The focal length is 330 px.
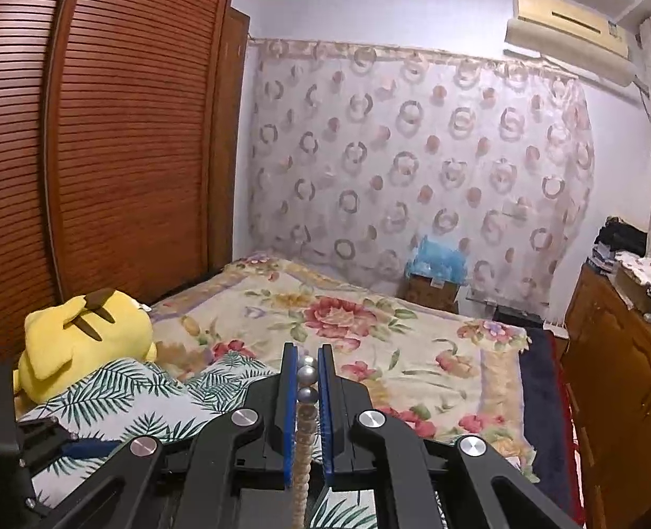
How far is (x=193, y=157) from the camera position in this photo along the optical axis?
119.5 centimetres

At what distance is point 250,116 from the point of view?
215.4 cm

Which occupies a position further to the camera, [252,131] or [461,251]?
[252,131]

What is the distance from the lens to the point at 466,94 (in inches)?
64.53

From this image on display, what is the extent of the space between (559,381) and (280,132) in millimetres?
2140

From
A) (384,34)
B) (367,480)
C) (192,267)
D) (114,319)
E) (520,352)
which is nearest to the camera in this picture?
(367,480)

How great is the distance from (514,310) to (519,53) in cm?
164.0

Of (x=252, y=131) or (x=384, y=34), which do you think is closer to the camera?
(x=384, y=34)

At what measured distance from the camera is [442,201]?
1.91 meters

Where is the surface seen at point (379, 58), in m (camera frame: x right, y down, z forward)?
(0.355, -1.306, 1.747)

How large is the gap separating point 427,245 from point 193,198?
4.644 feet

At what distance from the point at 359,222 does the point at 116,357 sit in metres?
1.72

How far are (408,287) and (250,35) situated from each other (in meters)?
2.13

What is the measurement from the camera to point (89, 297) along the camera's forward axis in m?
0.64

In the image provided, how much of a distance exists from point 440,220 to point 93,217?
6.016 feet

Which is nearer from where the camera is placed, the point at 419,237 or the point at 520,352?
the point at 520,352

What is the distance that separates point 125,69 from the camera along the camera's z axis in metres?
0.75

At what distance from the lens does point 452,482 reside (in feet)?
0.20

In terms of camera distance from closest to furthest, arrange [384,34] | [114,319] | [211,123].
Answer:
1. [114,319]
2. [211,123]
3. [384,34]

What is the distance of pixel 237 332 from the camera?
3.410 ft

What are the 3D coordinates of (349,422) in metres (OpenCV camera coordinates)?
(0.007, 0.042, 0.080)

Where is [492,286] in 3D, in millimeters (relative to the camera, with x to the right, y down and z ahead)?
(1068, 132, 1881)

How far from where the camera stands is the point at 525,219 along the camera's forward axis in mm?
1702
